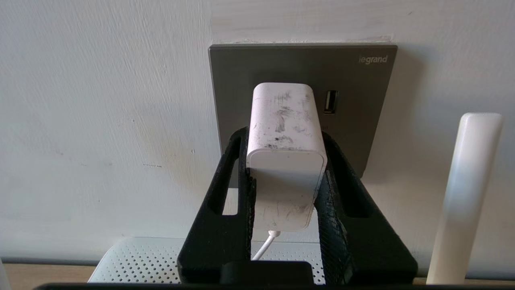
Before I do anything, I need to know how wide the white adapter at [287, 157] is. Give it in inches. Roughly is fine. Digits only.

1

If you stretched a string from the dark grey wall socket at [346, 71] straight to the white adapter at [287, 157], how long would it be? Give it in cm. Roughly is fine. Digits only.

6

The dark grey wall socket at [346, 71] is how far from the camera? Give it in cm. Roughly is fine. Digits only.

13

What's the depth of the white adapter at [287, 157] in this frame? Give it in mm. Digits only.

98

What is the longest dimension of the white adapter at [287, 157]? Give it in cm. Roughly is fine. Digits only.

7

